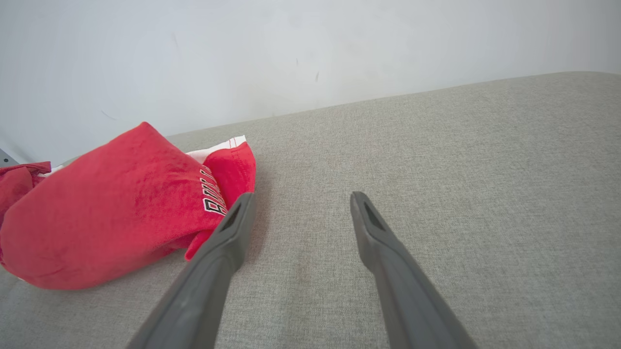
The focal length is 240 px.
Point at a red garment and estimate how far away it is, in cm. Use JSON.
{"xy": [119, 210], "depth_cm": 15.8}
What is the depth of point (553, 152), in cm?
19.1
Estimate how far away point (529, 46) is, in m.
0.395
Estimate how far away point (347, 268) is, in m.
0.159
